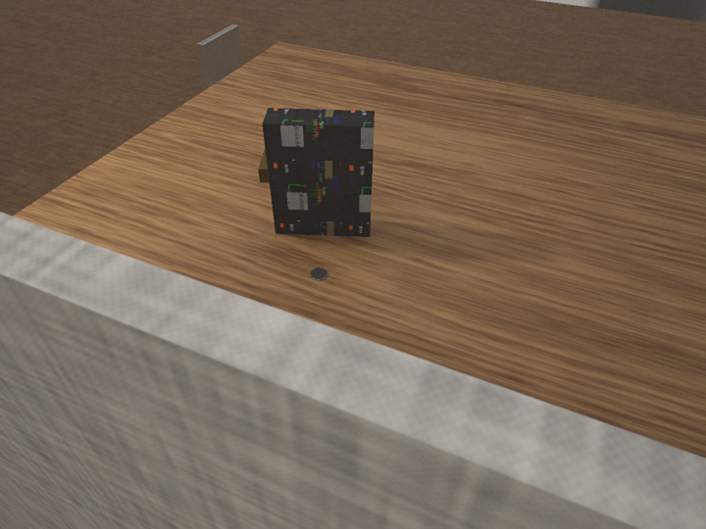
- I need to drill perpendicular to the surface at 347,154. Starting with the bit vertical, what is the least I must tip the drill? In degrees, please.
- 90°
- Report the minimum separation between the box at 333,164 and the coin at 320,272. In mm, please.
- 62 mm
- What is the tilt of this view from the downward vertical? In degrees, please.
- 47°
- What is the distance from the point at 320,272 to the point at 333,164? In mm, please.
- 127 mm
